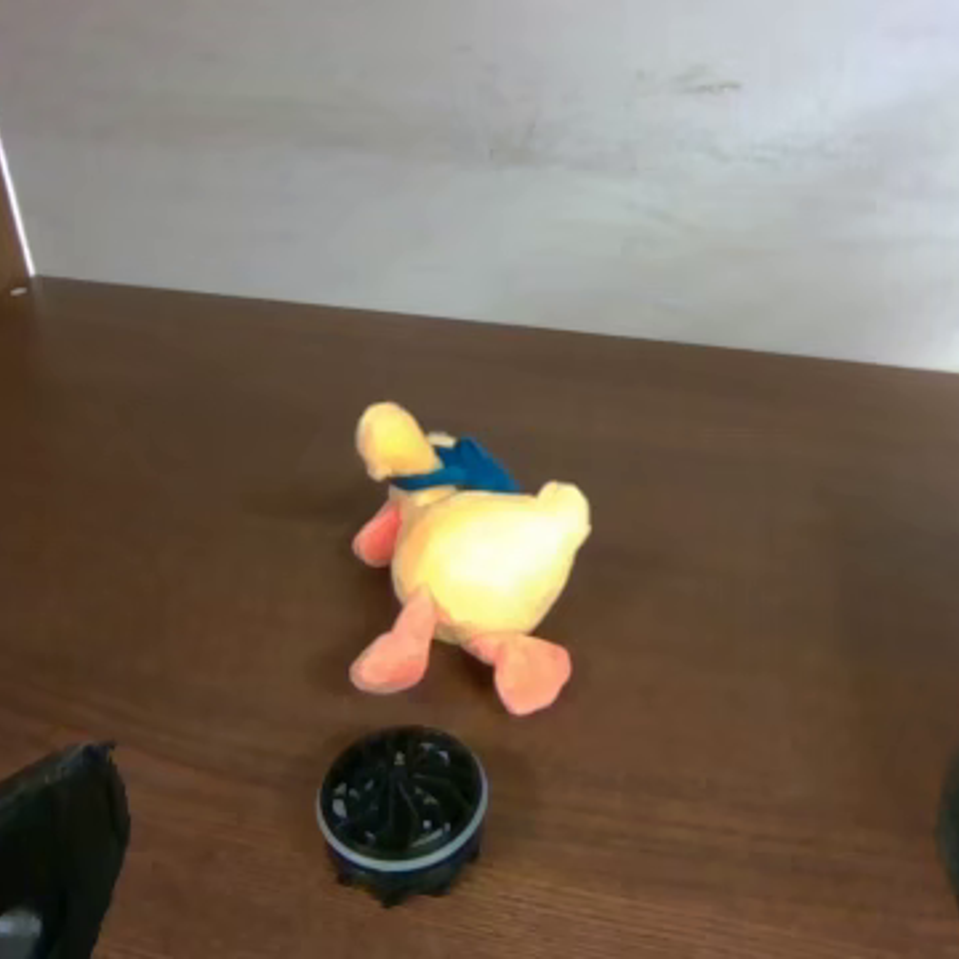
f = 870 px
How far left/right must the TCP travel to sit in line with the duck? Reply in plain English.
The lateral offset of the duck from the gripper fingertips is 1.0 inches to the left.
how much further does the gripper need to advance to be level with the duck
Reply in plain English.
Projected onto the approach axis, the distance from the fingertips to the duck comes to 8.2 inches.
